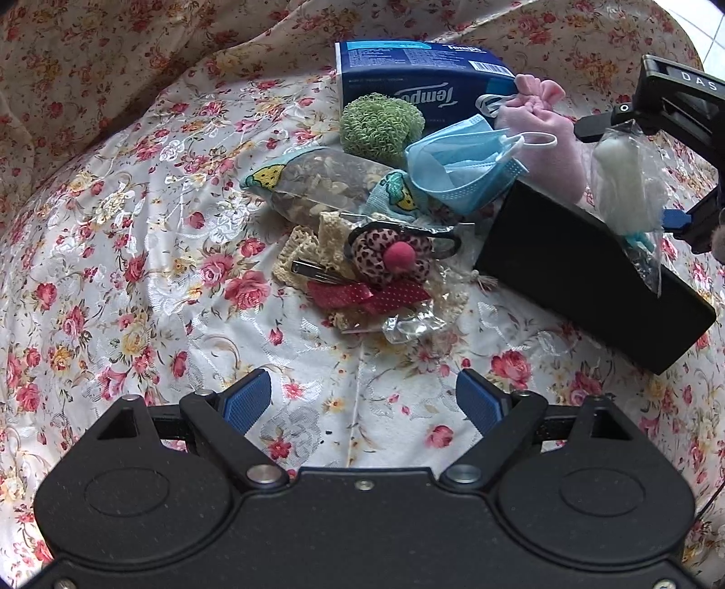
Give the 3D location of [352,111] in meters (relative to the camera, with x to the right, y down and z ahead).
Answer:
(-0.010, -0.132, 0.218)

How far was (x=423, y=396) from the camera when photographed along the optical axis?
0.576 ft

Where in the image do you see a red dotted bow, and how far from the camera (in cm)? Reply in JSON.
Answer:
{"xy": [368, 292], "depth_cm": 17.2}

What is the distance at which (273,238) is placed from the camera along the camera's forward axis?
0.221 m

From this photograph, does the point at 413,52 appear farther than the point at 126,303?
Yes

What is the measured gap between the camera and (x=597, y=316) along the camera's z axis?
17.8 centimetres

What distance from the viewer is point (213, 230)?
22.5 centimetres

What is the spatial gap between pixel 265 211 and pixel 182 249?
66mm

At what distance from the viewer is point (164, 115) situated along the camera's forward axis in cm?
30.9

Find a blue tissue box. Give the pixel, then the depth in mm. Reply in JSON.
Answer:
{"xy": [422, 73], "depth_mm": 227}

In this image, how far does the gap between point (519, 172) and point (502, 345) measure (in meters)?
0.110

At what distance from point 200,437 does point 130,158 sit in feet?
1.101

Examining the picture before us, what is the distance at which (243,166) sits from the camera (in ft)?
0.818

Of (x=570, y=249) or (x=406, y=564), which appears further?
(x=570, y=249)

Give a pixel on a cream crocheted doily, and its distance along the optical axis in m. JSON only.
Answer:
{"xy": [307, 254], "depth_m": 0.189}

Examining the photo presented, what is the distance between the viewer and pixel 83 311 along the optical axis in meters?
0.193

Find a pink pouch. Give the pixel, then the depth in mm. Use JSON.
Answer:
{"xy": [544, 126], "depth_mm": 201}

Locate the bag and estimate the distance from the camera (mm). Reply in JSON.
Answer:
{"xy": [611, 153], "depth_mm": 125}

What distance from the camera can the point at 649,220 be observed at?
0.121 m

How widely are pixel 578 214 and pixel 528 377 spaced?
9.8 centimetres

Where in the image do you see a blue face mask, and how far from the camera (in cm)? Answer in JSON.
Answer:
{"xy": [462, 167], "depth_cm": 18.3}

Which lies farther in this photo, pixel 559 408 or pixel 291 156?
pixel 291 156

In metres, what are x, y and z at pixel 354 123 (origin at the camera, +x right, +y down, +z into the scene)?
(-0.008, -0.120, 0.214)
